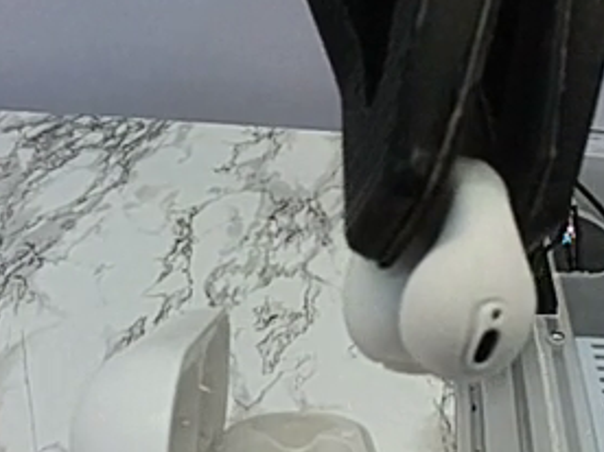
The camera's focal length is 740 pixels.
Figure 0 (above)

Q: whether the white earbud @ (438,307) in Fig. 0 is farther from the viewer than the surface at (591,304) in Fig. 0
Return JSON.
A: {"answer": false}
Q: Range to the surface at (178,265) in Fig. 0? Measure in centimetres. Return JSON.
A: {"answer_cm": 55.4}
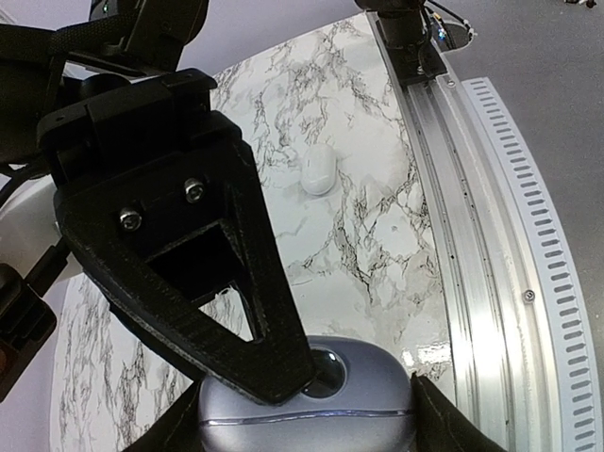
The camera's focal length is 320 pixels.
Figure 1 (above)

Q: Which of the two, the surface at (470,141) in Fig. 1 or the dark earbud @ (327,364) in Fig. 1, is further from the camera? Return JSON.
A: {"answer": "surface at (470,141) in Fig. 1"}
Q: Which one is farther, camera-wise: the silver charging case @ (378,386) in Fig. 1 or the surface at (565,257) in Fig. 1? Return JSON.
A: {"answer": "surface at (565,257) in Fig. 1"}
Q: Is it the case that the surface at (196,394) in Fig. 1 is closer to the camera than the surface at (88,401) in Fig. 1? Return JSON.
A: {"answer": true}
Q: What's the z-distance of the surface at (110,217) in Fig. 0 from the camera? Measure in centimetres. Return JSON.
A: {"answer_cm": 60.7}
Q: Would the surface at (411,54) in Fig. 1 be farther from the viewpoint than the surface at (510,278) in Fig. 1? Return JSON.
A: {"answer": true}
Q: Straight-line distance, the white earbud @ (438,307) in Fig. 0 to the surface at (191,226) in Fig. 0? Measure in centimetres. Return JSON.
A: {"answer_cm": 54.4}
